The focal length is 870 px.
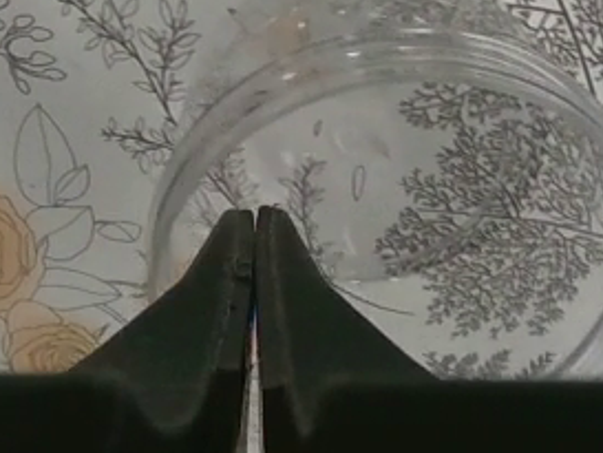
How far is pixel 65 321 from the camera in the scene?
0.714 ft

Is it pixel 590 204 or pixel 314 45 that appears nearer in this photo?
pixel 314 45

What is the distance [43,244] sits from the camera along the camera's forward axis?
0.205 metres

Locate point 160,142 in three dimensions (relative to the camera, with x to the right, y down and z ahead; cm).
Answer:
(-3.1, -1.9, 19.1)

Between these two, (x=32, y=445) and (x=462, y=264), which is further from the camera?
(x=462, y=264)

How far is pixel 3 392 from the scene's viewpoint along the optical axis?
0.035 metres

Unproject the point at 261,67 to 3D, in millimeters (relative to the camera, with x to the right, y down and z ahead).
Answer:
(-8, -34, 181)

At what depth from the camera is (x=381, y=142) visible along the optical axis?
192mm

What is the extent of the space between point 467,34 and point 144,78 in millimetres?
69

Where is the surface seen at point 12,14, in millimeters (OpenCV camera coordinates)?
(-60, -44, 174)

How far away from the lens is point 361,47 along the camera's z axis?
0.588ft

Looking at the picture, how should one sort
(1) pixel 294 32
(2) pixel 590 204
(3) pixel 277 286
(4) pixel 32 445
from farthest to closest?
(2) pixel 590 204 > (1) pixel 294 32 > (3) pixel 277 286 > (4) pixel 32 445

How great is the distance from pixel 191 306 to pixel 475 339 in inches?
5.40

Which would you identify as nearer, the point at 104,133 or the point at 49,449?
the point at 49,449

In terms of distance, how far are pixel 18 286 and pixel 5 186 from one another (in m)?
0.028

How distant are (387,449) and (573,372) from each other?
0.678 ft

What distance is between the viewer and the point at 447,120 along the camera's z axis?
0.623ft

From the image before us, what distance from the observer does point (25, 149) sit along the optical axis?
0.191 metres

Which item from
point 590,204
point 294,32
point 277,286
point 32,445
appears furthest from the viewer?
point 590,204

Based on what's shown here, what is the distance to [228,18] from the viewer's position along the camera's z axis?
17.6 centimetres

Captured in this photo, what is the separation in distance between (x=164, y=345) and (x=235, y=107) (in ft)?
0.341

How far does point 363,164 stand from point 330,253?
2.5 cm

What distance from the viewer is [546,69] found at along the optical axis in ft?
0.601
